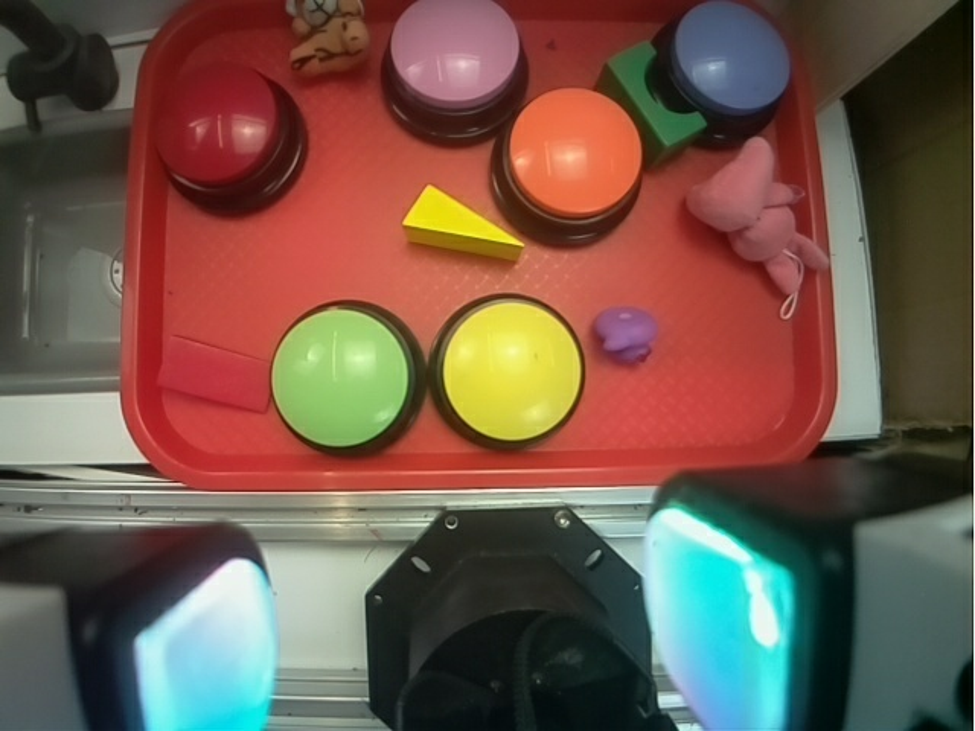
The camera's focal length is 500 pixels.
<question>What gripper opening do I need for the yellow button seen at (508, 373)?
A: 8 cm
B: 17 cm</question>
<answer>A: 8 cm</answer>
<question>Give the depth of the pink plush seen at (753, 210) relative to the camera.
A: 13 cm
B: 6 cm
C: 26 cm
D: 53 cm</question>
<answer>C: 26 cm</answer>
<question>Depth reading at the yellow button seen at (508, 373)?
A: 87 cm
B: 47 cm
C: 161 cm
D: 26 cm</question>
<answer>D: 26 cm</answer>
